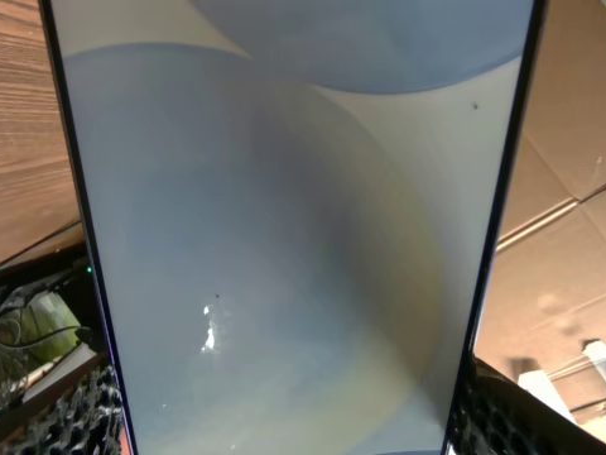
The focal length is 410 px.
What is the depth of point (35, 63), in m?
0.24
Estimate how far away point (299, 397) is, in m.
0.09
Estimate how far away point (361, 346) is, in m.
0.09
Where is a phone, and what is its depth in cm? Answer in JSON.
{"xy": [293, 127], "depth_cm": 7.0}
